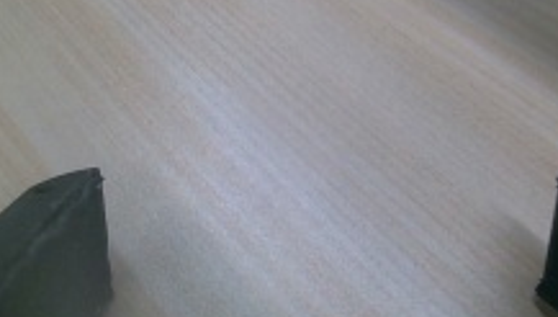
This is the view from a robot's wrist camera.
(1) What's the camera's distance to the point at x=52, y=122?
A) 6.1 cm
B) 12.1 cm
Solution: B
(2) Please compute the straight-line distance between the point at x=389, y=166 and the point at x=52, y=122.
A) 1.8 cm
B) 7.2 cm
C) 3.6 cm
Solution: B
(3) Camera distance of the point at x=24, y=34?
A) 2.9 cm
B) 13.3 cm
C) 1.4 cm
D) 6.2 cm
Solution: B
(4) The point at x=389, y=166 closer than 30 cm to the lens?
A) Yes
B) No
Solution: A
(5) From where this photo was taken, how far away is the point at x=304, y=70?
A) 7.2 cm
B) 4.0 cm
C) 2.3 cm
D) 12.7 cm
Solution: D
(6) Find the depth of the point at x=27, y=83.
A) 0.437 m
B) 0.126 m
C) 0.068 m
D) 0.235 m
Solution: B
